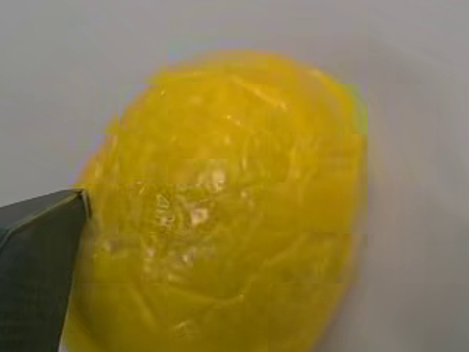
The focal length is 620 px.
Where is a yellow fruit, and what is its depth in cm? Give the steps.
Pixel: (225, 183)
Edges: (86, 233), (352, 255)
Size in the image = sqrt((352 - 86)**2 + (255 - 233)**2) = 267 px
Real size ~ 4.6 cm
Depth = focal length * real size / size in the image = 620 * 4.6 / 267 = 10.7 cm
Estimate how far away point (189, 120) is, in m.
0.104
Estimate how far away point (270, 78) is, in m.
0.109
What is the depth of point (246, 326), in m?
0.098
